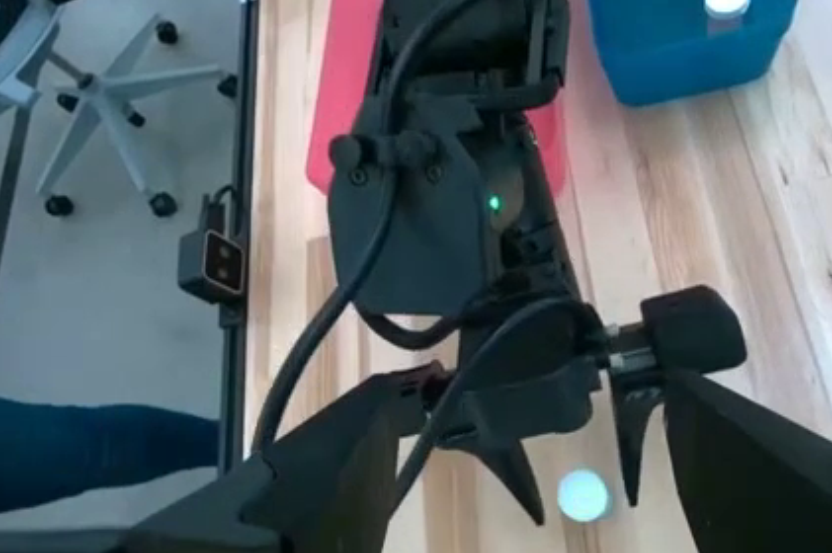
Question: From the wrist camera's view, on which side of the gripper, left or right, could another object sit without sharing the white cap at <583, 490>'s side?
Options: left | right
Answer: left

Question: If the photo were mistakenly rotated 180 degrees and then flipped left-to-right, which side of centre would the blue bin at <666, 60> be on, right or left?
Options: right | left
Answer: right

Question: Should the camera pan left to bring the blue bin at <666, 60> to the centre of the shot?
Options: yes | no
Answer: no

